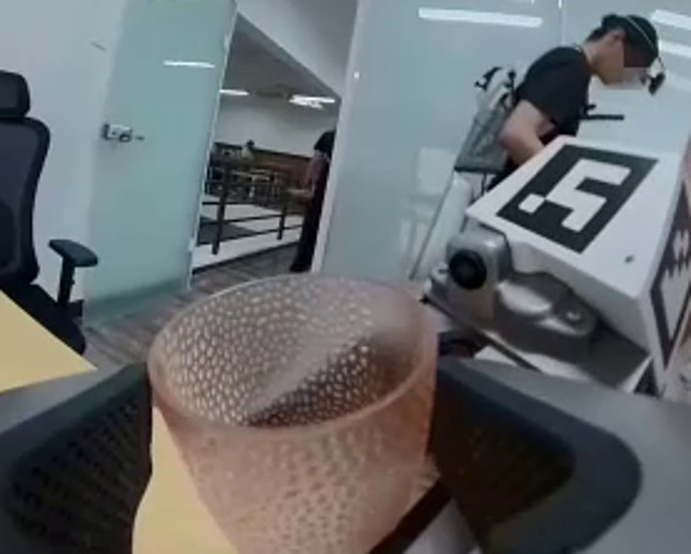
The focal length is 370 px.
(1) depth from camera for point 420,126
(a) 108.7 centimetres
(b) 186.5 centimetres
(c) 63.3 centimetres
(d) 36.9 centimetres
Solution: b
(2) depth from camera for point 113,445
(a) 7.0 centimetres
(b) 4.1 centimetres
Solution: a
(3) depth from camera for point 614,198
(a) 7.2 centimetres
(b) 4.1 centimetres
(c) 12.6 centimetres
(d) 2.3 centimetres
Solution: c
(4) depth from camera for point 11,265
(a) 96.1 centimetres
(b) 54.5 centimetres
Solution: a
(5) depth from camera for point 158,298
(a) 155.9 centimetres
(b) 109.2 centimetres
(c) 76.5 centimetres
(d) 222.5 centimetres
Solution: d
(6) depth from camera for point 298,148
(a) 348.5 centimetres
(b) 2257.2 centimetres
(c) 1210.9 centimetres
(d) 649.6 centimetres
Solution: a
